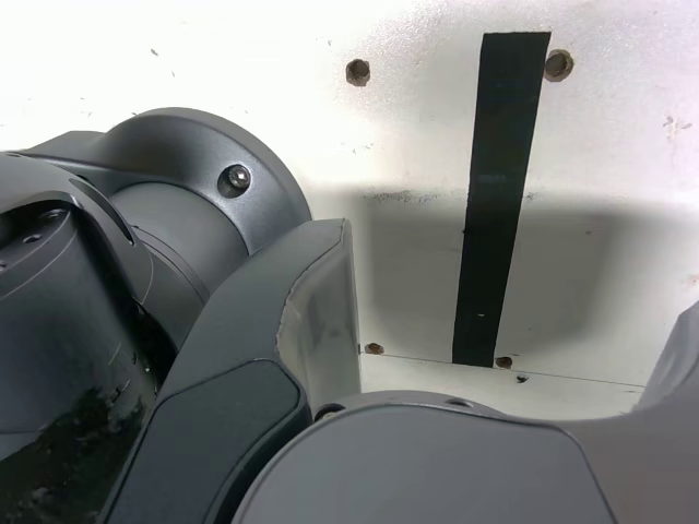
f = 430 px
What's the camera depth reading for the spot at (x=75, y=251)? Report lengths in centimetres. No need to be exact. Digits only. 10
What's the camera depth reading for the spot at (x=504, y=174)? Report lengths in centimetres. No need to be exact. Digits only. 16
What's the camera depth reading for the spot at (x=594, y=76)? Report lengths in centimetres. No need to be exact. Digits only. 13
